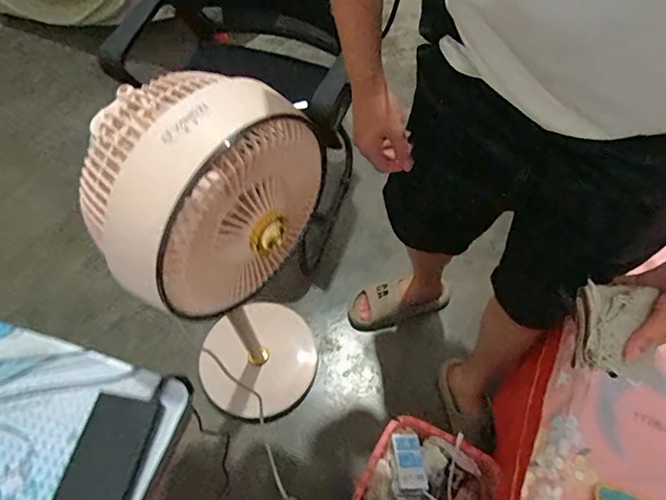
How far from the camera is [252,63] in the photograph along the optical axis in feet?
5.019

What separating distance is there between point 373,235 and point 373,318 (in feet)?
0.882

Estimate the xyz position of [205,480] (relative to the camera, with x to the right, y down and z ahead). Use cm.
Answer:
(-28.6, 51.9, 112.4)

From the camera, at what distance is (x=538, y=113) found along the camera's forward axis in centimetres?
45.3

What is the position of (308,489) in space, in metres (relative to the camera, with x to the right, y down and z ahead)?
(-0.055, 0.554, 1.142)

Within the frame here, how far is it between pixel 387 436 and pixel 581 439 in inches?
15.00

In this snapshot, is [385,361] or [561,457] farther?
[385,361]

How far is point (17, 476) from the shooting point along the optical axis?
1.763ft

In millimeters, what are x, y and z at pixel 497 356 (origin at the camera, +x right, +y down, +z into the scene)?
(341, 222, 1003)

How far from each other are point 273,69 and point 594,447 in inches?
52.71

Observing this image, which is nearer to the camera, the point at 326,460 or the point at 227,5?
the point at 326,460

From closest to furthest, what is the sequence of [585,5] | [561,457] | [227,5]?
[585,5]
[561,457]
[227,5]

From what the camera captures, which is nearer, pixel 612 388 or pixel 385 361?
pixel 612 388

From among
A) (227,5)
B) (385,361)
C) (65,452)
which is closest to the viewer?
(65,452)

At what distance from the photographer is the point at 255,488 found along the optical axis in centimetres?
114.0

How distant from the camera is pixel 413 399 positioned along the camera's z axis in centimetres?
125.2

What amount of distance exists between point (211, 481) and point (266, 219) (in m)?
0.837

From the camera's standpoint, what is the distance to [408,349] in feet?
4.344

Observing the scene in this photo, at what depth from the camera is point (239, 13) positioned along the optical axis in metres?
1.584

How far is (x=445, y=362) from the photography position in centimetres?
127.4

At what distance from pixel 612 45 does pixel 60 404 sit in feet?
2.071

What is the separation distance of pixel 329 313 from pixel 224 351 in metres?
0.301

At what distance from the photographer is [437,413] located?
121.5 cm
